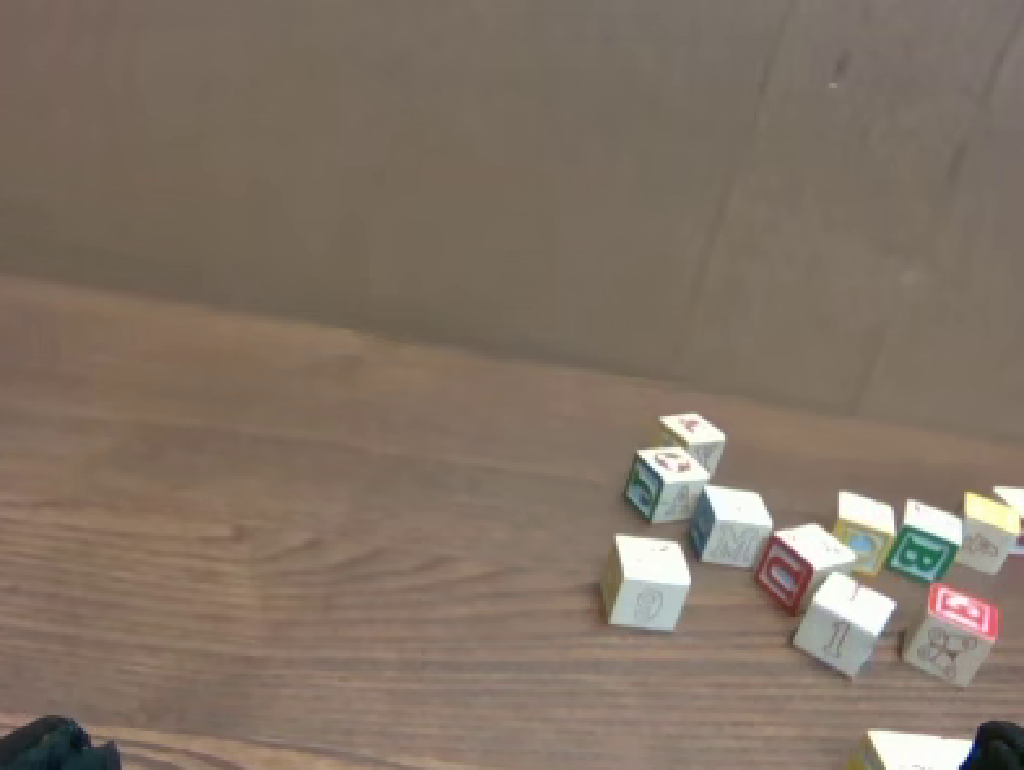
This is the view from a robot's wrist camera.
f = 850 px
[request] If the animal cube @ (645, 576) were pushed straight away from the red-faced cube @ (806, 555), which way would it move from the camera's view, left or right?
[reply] Left
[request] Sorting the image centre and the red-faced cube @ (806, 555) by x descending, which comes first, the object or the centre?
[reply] The object
